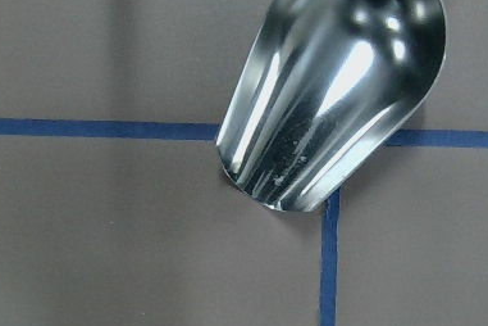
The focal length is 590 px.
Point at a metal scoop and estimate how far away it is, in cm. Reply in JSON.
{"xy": [345, 59], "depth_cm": 32.9}
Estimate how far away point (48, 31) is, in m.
0.357
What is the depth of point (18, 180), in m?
0.361
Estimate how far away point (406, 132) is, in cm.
35.2
